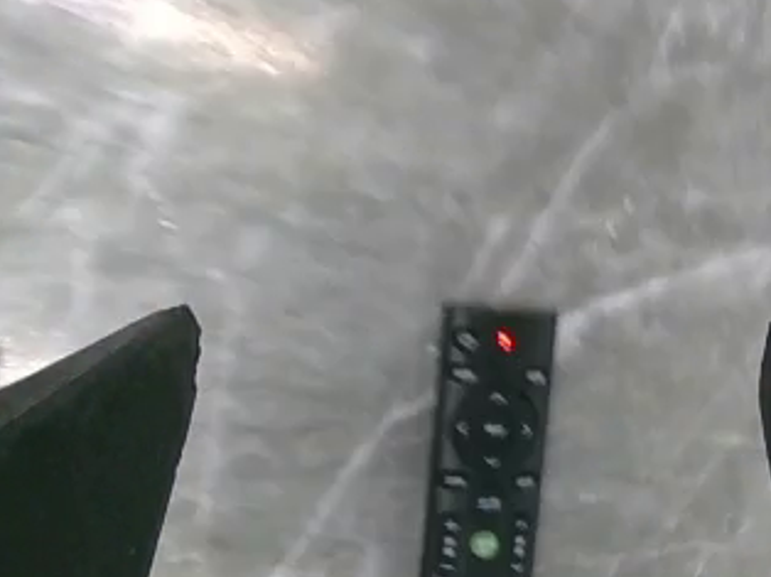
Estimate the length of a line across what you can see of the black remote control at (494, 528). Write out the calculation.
Physical size ~ 3.8 cm
Opposite edges: (425, 523), (535, 532)
Size in pixels = sqrt((535 - 425)**2 + (532 - 523)**2) = 110 px
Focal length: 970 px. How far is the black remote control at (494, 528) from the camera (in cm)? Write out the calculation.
Distance from the camera = focal length * physical size / size in pixels = 970 * 3.8 / 110 = 33.5 cm
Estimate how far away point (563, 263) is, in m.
0.337
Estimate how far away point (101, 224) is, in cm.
30.0
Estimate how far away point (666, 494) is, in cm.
35.3
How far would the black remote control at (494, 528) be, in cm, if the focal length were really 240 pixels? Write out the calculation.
Distance from the camera = focal length * physical size / size in pixels = 240 * 3.8 / 110 = 8.3 cm
